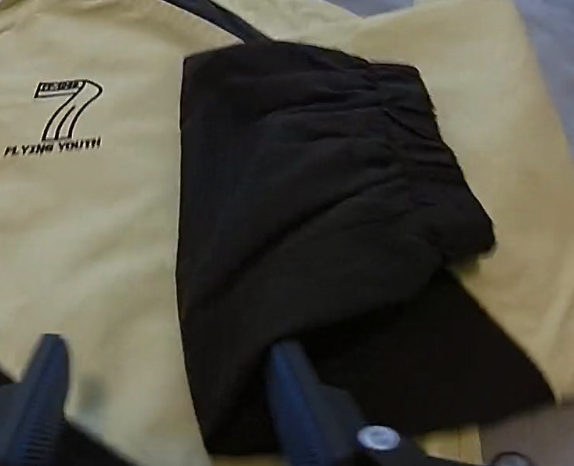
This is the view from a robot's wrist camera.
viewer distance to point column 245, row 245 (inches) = 5.8
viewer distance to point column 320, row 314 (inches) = 5.1
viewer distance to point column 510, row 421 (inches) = 6.2
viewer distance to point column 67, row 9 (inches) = 10.7
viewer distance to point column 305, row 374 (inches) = 4.2
